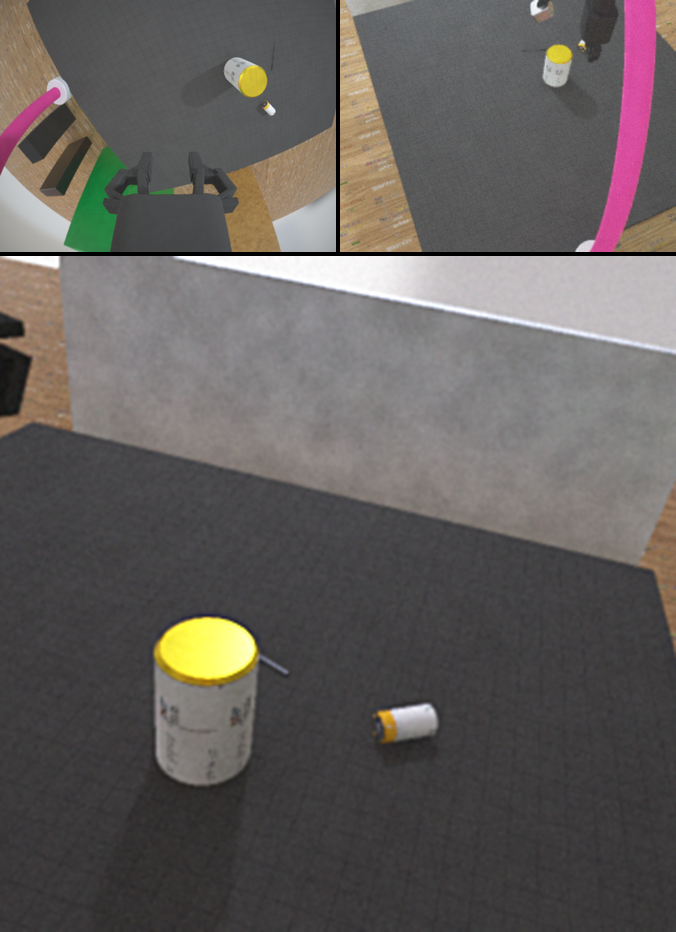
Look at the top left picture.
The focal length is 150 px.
Right now, the can is 24.3 cm from the gripper tips.
The battery sits 41.2 cm from the gripper's fingertips.
